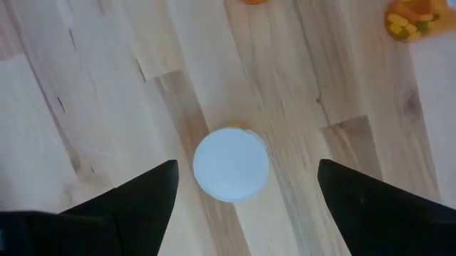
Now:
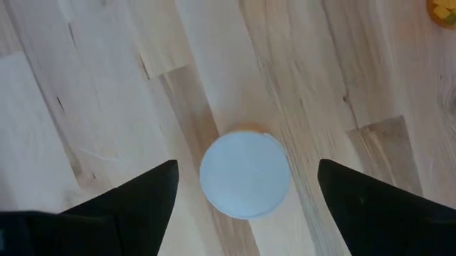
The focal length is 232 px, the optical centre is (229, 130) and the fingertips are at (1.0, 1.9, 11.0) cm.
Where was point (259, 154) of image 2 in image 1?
[244, 146]
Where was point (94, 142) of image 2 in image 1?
[92, 138]
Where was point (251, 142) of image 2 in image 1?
[236, 137]
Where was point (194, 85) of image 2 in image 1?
[187, 87]
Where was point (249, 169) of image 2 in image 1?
[235, 159]
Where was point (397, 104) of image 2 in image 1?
[362, 105]
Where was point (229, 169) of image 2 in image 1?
[218, 159]
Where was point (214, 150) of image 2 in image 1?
[204, 145]
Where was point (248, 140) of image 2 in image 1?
[233, 136]
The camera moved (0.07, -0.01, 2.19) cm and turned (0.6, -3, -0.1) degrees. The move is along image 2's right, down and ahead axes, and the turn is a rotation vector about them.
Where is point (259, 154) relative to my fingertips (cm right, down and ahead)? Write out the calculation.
Match in image 1: (244, 146)
Lens distortion: small
Without the rotation = (244, 146) rotated by (-0.6, 3, 0.1) degrees = (256, 149)
Parallax in y = 149 - 154 = -5 px, too small to triangulate
Estimated depth ≈ 11.0 cm
Right of the camera = (x - centre x) * depth / focal length = (259 - 229) * 11.0 / 232 = 1.4 cm
Down from the camera = (y - centre y) * depth / focal length = (154 - 130) * 11.0 / 232 = 1.1 cm
From the fingertips = (right, down, depth) - fingertips = (1.4, 1.1, 11.0) - (1.0, 1.9, 11.0) = (0.4, -0.8, 0.0) cm
Between the fingers? yes
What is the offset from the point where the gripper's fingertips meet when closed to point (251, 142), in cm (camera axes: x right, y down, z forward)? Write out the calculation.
Match in image 1: (236, 137)
Lens distortion: small
Without the rotation = (236, 137) rotated by (-0.6, 3, 0.1) degrees = (248, 139)
Parallax in x = 248 - 251 = -3 px, too small to triangulate
Estimated depth ≈ 11.0 cm
Right of the camera = (x - centre x) * depth / focal length = (251 - 229) * 11.0 / 232 = 1.0 cm
Down from the camera = (y - centre y) * depth / focal length = (142 - 130) * 11.0 / 232 = 0.6 cm
From the fingertips = (right, down, depth) - fingertips = (1.0, 0.6, 11.0) - (1.0, 1.9, 11.0) = (0.0, -1.3, 0.0) cm
Between the fingers? maybe
